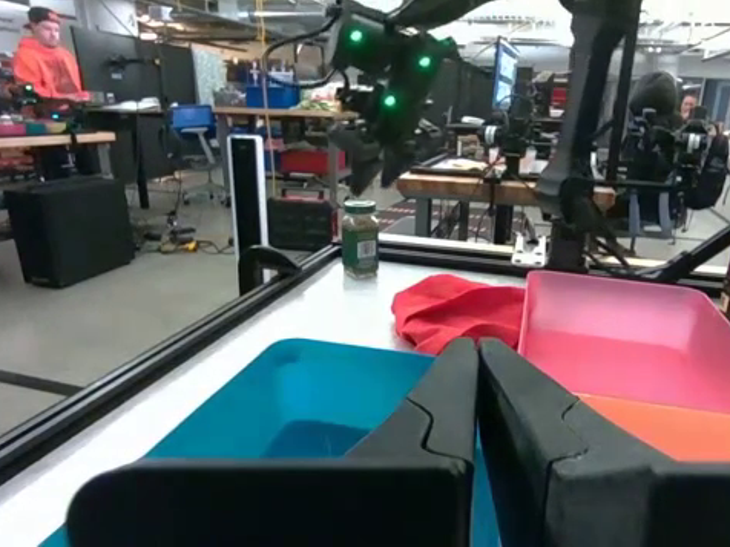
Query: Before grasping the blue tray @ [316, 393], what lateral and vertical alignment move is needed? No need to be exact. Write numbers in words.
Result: One hundred eight millimetres left, one hundred seventy-five millimetres down
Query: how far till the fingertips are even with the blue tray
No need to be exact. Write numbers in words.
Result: Two hundred fifty-three millimetres
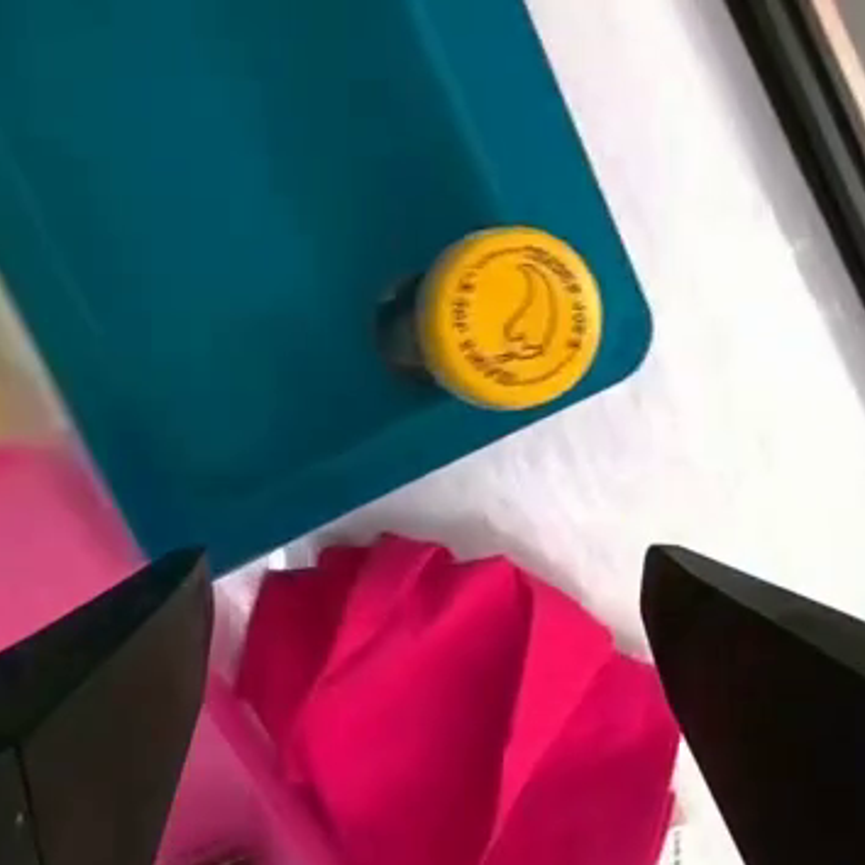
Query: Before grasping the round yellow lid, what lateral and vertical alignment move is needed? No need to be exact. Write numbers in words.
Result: Twenty-nine millimetres right, eighteen millimetres up
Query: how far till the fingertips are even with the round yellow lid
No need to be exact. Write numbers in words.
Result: One hundred eighteen millimetres
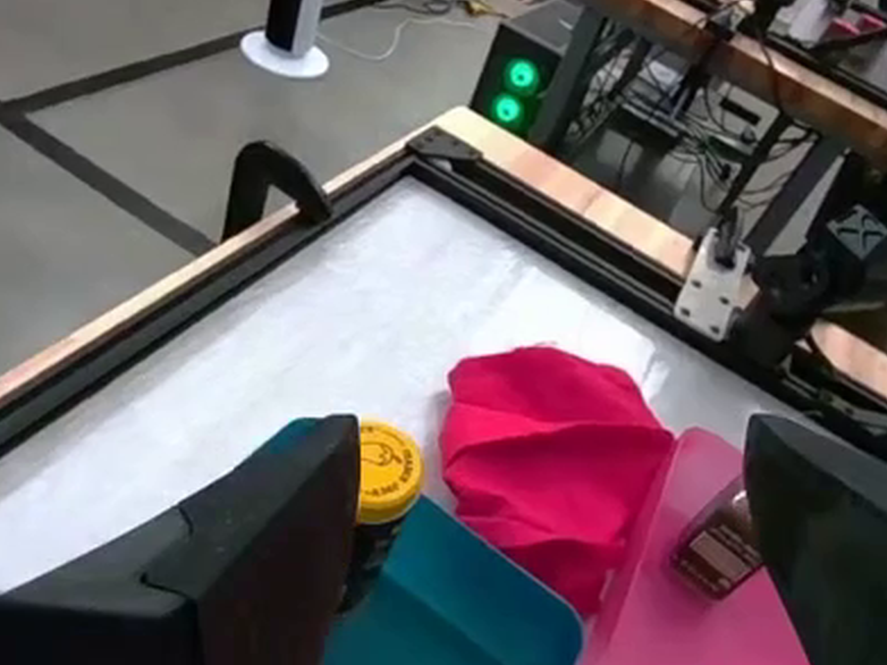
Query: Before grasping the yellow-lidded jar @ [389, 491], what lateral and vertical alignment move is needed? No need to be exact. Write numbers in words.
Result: Fifty-six millimetres left, one hundred twenty-four millimetres down
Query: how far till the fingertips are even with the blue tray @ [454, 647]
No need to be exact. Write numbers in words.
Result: Two hundred seventeen millimetres
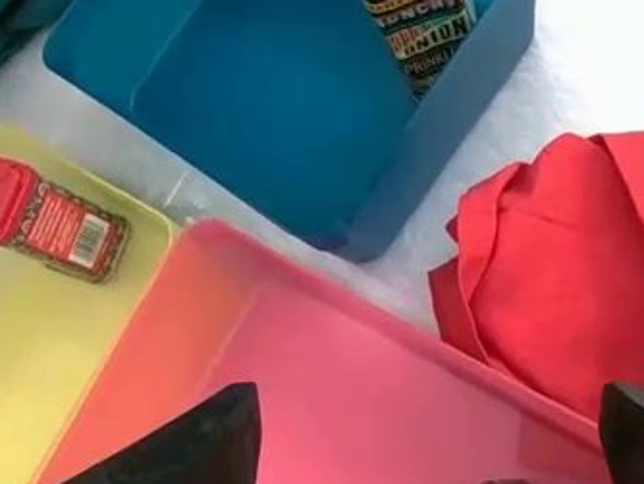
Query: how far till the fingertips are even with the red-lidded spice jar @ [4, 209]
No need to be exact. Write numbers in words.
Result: Two hundred thirty-four millimetres
